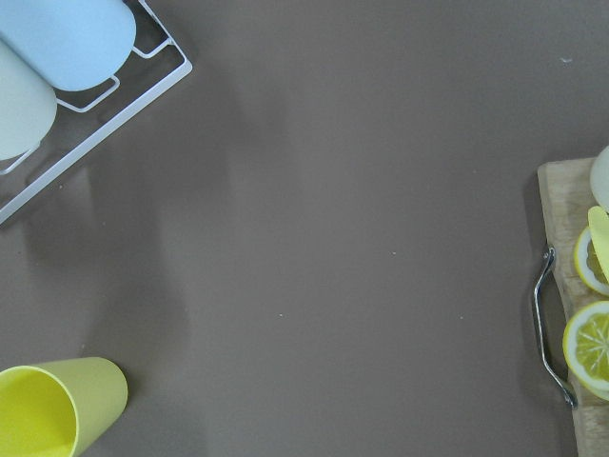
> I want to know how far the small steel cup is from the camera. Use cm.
This image doesn't seem to have a small steel cup in it.
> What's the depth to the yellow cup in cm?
Its depth is about 34.1 cm.
